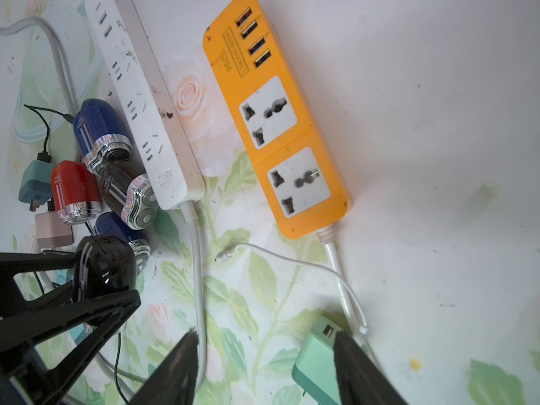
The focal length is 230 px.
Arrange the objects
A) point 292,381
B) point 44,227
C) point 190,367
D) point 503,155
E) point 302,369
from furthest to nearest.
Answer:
point 44,227 → point 292,381 → point 302,369 → point 503,155 → point 190,367

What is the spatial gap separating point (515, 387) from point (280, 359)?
15.6 centimetres

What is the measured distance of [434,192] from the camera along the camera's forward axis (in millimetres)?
147

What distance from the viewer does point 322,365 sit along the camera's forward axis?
15.4cm

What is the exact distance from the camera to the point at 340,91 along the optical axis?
0.546 feet

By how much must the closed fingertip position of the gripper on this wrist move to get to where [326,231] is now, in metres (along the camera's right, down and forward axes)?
(0.041, -0.034, 0.070)

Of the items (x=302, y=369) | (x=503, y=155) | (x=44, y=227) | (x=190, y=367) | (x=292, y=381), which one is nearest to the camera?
(x=190, y=367)

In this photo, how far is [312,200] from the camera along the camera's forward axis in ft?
0.486

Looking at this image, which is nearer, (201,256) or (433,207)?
(433,207)

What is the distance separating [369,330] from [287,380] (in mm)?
90

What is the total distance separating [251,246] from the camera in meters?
0.203

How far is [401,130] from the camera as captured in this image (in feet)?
0.501

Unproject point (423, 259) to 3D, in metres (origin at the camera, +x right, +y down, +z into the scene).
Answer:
(0.102, 0.036, 0.152)

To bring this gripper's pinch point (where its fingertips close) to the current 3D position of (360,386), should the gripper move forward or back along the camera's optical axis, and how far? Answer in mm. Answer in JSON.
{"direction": "back", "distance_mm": 26}

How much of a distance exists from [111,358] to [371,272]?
361 mm

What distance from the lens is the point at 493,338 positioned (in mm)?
140

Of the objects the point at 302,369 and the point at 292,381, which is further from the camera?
the point at 292,381

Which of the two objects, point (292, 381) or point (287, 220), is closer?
point (287, 220)

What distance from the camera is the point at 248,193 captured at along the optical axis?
0.201 metres

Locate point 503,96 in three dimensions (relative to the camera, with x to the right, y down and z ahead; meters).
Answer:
(0.131, -0.056, 0.133)

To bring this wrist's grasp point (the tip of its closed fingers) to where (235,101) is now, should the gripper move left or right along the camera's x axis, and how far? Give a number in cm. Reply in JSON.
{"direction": "left", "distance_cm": 2.4}

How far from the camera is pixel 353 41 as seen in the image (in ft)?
0.530

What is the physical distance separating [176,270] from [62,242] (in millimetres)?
208

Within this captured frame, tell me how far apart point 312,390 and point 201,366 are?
13.2 cm

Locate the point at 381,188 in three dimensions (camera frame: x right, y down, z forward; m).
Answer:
(0.077, -0.008, 0.159)

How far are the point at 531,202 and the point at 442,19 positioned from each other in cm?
11.2

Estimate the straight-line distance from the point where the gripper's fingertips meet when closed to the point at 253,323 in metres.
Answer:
0.127
